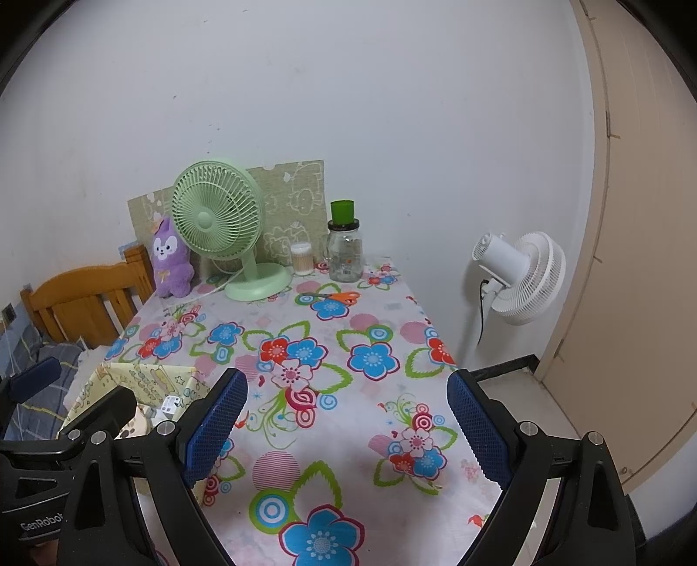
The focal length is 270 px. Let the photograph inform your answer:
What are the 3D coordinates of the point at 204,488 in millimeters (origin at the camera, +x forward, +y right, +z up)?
(220, -164, -220)

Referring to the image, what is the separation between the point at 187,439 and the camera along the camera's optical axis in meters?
0.064

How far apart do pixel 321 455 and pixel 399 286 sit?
1.367ft

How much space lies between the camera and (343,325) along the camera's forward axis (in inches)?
19.29

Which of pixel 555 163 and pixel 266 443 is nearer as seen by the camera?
pixel 266 443

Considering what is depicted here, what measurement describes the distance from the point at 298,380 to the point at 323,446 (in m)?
0.117

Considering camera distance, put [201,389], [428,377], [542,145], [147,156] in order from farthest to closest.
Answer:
[542,145] → [147,156] → [428,377] → [201,389]

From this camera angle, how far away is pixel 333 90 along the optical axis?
512 mm

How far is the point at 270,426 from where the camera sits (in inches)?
12.14

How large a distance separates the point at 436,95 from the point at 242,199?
0.569 meters

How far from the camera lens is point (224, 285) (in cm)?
62.3

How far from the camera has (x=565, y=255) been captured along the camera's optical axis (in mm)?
840

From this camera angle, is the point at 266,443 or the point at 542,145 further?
the point at 542,145

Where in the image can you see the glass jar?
(345, 257)

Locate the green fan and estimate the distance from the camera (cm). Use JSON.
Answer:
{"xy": [222, 227], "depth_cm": 45.0}

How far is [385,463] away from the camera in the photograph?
0.261m

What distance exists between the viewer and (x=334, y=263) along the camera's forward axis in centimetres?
60.7

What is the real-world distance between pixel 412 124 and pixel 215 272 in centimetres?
68.4

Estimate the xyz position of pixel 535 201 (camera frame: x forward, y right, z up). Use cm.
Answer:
(71.7, 65.8, 33.6)
